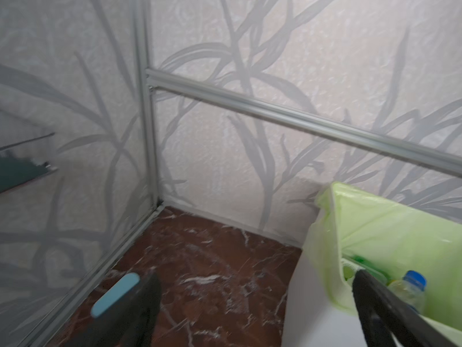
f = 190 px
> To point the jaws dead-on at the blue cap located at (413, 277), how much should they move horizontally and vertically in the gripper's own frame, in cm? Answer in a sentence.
To center the blue cap located at (413, 277) on the tool axis, the gripper moves 27.5 centimeters to the right and 21.7 centimeters down.
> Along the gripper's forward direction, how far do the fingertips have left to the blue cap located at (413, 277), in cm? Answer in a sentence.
Along the gripper's pointing direction, the blue cap located at (413, 277) lies ahead of the fingertips by 16.2 centimeters.
